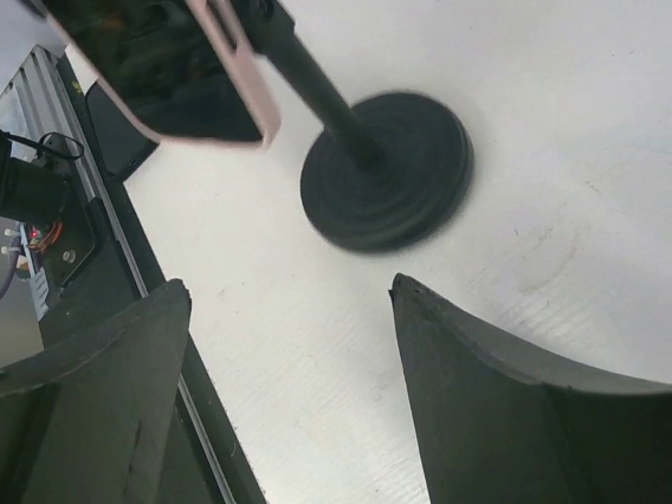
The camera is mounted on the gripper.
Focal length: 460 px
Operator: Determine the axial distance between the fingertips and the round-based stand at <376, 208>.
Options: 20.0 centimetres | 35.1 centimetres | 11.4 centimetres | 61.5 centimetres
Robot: 11.4 centimetres
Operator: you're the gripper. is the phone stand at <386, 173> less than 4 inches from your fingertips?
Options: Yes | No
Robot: No
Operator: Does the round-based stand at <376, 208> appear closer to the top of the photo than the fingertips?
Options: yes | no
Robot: yes
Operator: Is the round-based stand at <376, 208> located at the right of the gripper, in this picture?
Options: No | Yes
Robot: Yes
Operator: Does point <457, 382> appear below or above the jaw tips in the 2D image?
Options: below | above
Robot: below
